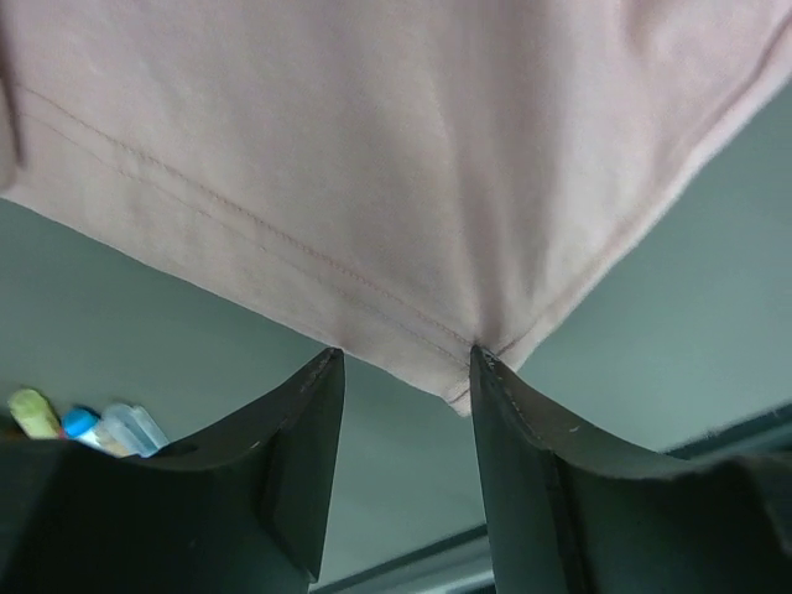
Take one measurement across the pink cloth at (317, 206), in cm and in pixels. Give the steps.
Real span ≈ 17.1 cm
Opposite edges: (26, 206), (668, 206)
Span in pixels = 668 − 26 = 642 px
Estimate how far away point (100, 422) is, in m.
0.203
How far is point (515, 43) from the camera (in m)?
0.094
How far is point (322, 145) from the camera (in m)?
0.116
